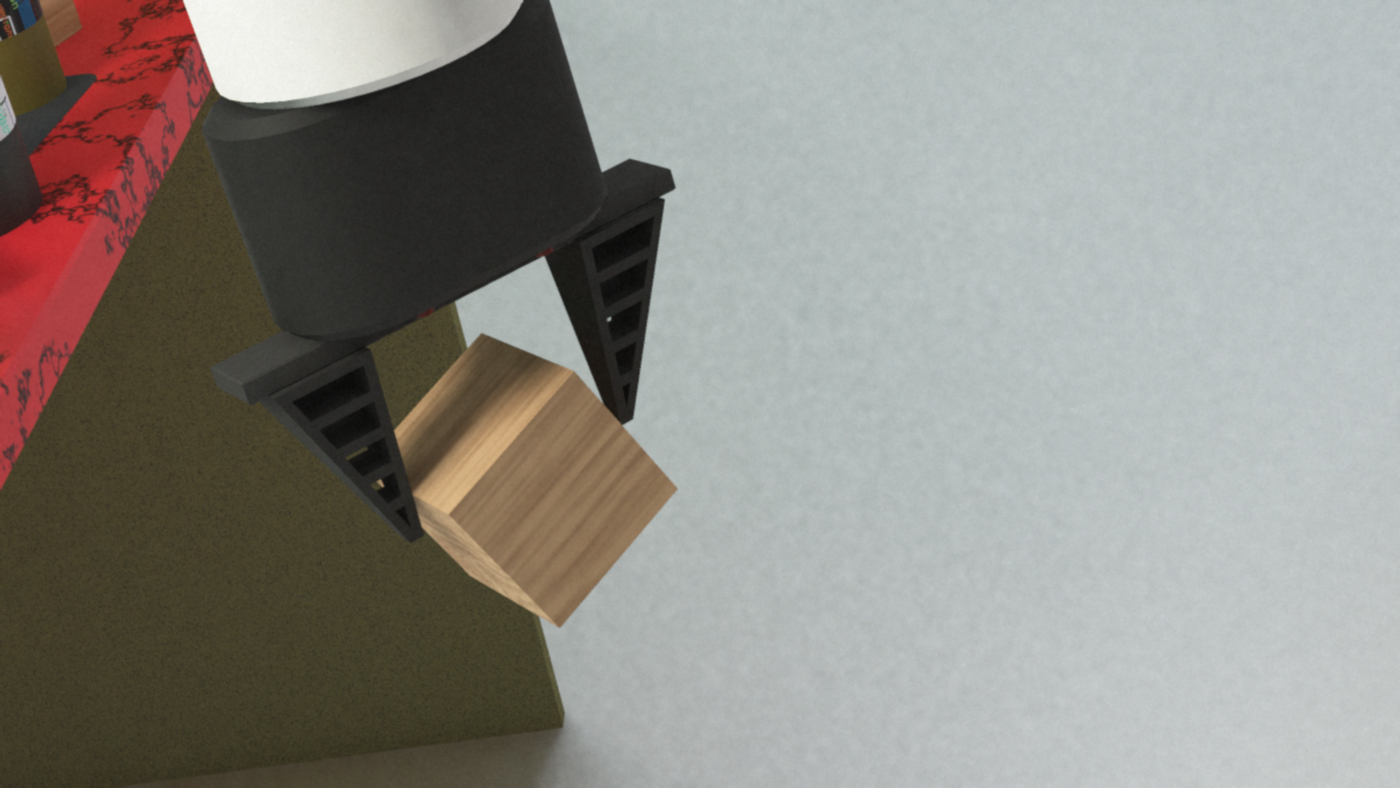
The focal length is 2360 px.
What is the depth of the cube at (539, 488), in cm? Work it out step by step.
Real size ≈ 6.5 cm
Edge pixels: (430, 391), (618, 558)
Size in the image = √((618 − 430)² + (558 − 391)²) = 251 px
Depth = focal length × real size / size in the image = 2360 × 6.5 / 251 = 61.1 cm
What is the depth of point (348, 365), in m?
0.550
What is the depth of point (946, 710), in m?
1.870
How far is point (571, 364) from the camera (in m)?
2.484
